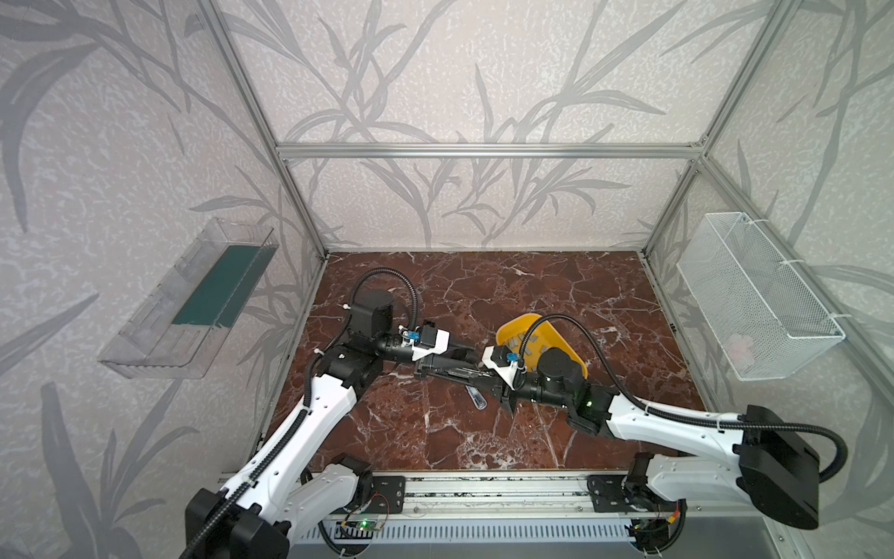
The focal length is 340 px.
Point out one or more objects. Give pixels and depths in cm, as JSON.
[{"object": "pink object in basket", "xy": [741, 348], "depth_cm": 74.5}, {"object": "white wire mesh basket", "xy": [782, 334], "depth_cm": 60.9}, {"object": "small green circuit board", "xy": [365, 523], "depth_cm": 72.3}]
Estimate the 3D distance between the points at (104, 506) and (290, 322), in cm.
58.6
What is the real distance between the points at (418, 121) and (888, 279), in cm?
99.6
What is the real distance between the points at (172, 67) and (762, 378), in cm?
133.8
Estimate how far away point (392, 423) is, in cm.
85.9
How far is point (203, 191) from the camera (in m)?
0.733
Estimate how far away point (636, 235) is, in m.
1.238
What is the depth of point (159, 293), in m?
0.626
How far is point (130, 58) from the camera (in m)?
0.574
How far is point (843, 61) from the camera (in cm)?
63.2
